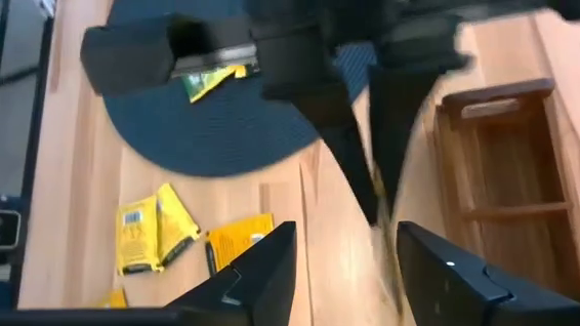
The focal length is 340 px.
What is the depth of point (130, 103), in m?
0.401
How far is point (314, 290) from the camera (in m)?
0.294
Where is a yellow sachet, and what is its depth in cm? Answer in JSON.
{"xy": [137, 259], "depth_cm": 34.3}
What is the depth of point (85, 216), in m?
0.386
